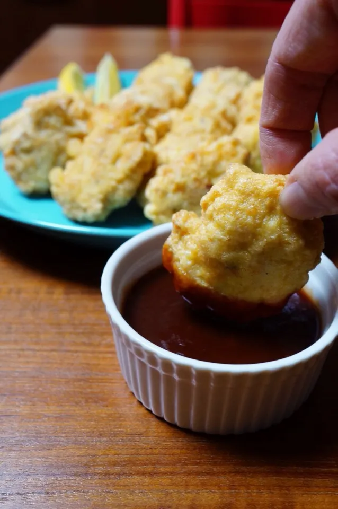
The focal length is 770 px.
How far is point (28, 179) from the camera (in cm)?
34.7
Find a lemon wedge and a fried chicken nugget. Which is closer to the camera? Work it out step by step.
Lemon wedge: pixel (106, 80), depth ~ 44.1 cm
Fried chicken nugget: pixel (242, 247), depth ~ 23.3 cm
Depths: 23.3 < 44.1
Closer: fried chicken nugget
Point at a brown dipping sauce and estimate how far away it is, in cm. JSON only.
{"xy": [214, 330], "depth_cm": 25.0}
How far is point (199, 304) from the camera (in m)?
0.253
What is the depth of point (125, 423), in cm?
25.0
